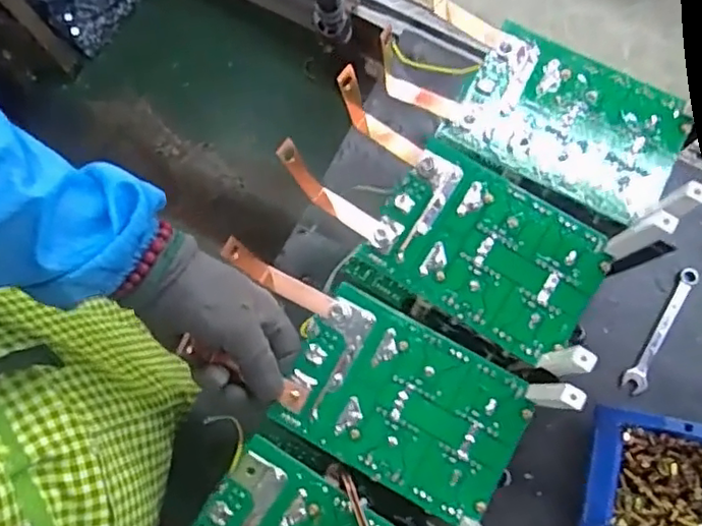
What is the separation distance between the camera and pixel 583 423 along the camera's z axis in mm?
556

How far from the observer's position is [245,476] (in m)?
0.437

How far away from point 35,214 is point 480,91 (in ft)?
1.081

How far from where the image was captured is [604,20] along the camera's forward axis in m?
0.644

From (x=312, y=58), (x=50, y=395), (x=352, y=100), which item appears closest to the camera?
(x=50, y=395)

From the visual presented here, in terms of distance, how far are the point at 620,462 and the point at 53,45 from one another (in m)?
1.279

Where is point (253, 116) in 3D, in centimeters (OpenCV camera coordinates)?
(-22.9, -34.5, 147.1)

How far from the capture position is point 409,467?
17.28 inches

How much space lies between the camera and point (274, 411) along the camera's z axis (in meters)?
0.448

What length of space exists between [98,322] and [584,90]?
44.7 cm

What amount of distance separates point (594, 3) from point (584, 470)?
0.462 metres

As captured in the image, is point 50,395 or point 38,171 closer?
point 38,171

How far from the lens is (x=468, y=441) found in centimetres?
44.1

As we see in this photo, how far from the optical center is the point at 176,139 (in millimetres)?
1407

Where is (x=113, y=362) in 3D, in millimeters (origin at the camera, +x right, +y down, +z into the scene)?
(-198, 83, 522)

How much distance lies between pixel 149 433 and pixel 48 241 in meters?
0.193

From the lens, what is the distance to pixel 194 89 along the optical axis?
1.455m

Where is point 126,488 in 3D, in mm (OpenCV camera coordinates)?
(-156, 157, 435)

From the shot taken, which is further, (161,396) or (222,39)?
(222,39)

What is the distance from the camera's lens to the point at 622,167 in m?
0.482

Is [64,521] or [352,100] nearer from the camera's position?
[64,521]

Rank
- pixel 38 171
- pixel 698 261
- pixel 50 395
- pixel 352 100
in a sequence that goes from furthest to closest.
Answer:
pixel 698 261 > pixel 352 100 > pixel 50 395 > pixel 38 171

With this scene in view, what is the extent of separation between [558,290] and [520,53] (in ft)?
0.622
